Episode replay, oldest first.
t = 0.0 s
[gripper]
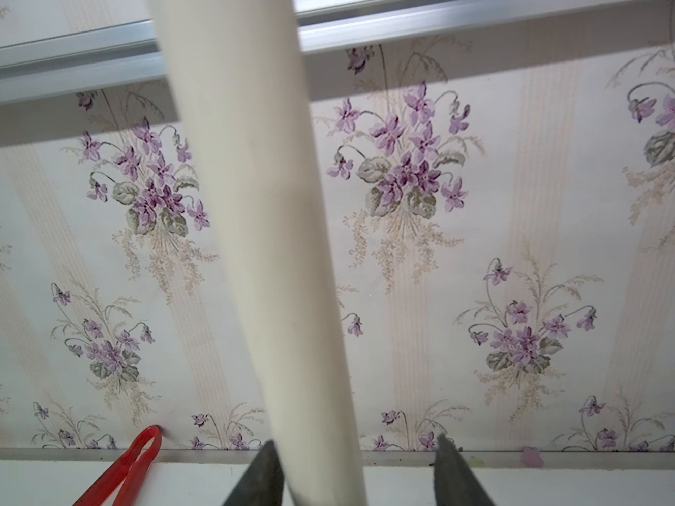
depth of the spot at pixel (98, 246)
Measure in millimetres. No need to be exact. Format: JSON {"result_mm": 361}
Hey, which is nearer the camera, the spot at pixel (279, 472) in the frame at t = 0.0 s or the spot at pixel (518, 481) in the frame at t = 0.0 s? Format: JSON {"result": "spot at pixel (279, 472) in the frame at t = 0.0 s"}
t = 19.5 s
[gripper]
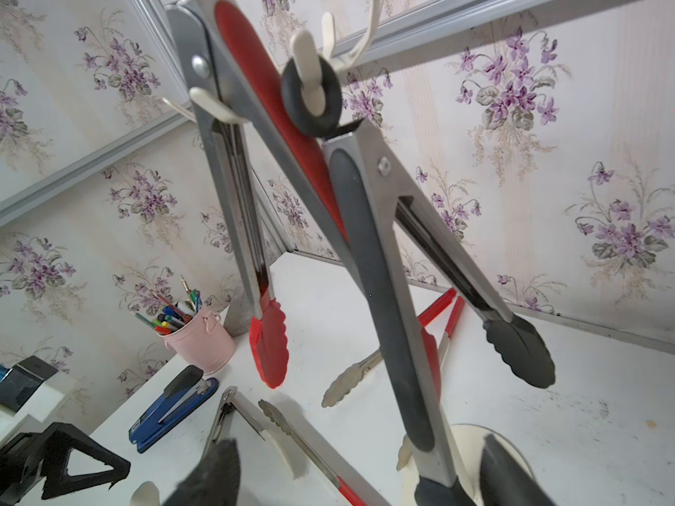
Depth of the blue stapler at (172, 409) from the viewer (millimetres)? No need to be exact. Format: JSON {"result_mm": 612}
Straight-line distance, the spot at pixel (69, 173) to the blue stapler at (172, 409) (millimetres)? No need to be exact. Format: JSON {"result_mm": 440}
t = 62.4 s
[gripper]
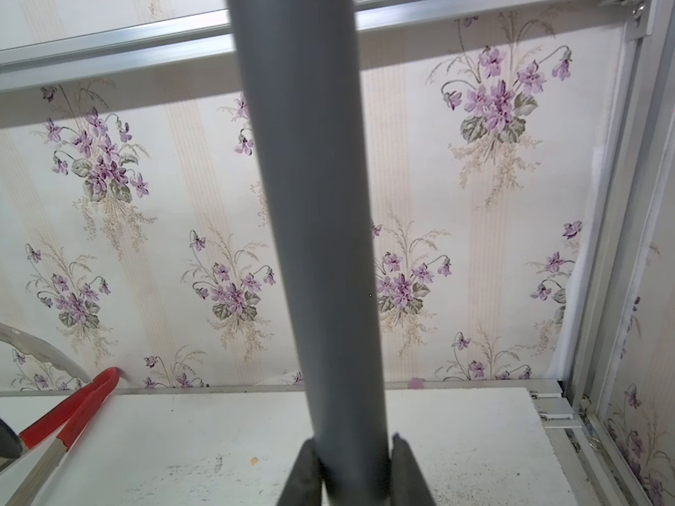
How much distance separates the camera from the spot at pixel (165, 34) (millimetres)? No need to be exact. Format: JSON {"result_mm": 314}
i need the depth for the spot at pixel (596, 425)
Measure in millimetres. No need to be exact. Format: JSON {"result_mm": 379}
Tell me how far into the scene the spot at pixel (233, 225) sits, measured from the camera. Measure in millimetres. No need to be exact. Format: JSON {"result_mm": 438}
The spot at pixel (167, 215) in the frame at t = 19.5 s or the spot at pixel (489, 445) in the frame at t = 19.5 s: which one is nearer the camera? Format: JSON {"result": "spot at pixel (489, 445) in the frame at t = 19.5 s"}
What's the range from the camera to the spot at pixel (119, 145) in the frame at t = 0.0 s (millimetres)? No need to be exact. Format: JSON {"result_mm": 316}
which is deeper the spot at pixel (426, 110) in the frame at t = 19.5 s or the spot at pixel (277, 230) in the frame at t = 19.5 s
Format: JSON {"result": "spot at pixel (277, 230) in the frame at t = 19.5 s"}
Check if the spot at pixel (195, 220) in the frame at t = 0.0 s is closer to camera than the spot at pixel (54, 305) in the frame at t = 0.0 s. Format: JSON {"result": true}
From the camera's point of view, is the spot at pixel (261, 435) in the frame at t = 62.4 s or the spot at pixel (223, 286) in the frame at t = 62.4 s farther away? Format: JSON {"result": "spot at pixel (223, 286) in the frame at t = 62.4 s"}
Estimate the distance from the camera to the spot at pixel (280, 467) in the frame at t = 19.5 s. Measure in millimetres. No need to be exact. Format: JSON {"result_mm": 468}
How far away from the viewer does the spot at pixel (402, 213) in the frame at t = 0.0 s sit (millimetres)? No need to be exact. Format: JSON {"result_mm": 304}
